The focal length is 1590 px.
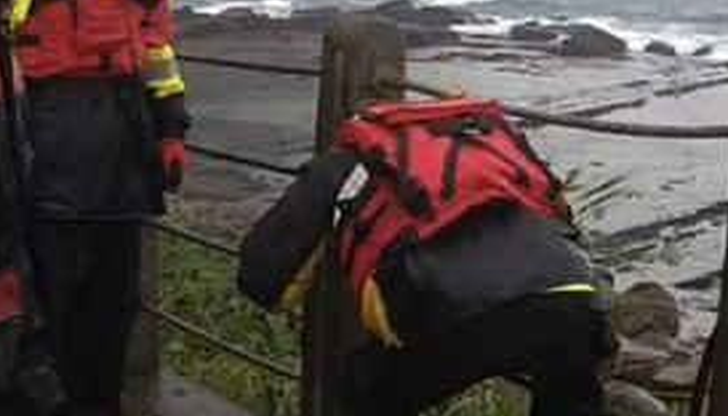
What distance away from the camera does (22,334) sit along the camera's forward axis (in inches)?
125

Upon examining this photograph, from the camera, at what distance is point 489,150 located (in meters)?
3.36

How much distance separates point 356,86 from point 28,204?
129 centimetres

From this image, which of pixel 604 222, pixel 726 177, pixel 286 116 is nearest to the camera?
pixel 604 222

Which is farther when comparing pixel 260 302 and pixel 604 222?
pixel 604 222

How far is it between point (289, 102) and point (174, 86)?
85.0 ft

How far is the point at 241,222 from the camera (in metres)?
16.1

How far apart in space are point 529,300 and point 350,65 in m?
1.18

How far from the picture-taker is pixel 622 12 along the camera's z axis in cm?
7751

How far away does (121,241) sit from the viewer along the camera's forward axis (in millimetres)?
4466

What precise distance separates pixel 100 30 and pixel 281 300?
41.1 inches

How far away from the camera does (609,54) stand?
152ft

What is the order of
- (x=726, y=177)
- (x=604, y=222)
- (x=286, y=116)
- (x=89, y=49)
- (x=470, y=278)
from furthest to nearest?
(x=286, y=116), (x=726, y=177), (x=604, y=222), (x=89, y=49), (x=470, y=278)

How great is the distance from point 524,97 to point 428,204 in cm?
3170

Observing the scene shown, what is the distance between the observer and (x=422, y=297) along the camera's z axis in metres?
3.27

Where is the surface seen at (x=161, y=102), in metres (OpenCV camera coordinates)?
(-0.55, -0.29, 4.33)

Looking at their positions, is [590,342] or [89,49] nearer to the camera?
[590,342]

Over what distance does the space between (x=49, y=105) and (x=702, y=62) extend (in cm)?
4272

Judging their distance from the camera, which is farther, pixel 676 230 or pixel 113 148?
pixel 676 230

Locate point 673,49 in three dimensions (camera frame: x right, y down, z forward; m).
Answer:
(9.75, -5.00, 50.02)

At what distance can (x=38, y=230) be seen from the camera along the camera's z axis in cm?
420

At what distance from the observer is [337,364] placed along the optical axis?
175 inches

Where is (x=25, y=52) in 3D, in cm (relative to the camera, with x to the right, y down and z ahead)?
(-87, -40, 408)
